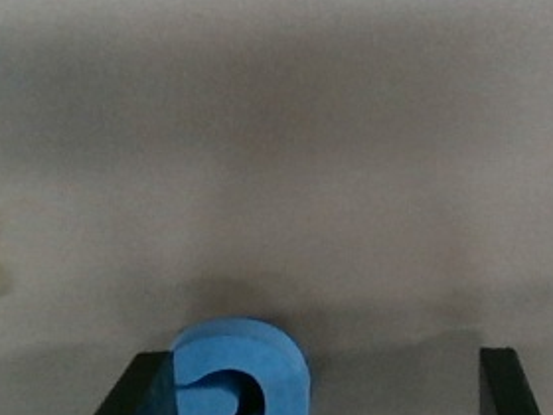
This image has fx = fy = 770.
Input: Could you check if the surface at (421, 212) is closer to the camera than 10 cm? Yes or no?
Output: No.
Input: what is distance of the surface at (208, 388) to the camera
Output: 16.8 cm.
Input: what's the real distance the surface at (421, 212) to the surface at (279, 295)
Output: 3.4 cm.
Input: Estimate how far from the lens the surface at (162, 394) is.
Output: 15.8 cm.
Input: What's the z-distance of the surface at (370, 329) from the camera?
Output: 16.4 cm.
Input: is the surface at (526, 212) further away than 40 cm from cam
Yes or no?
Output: No.
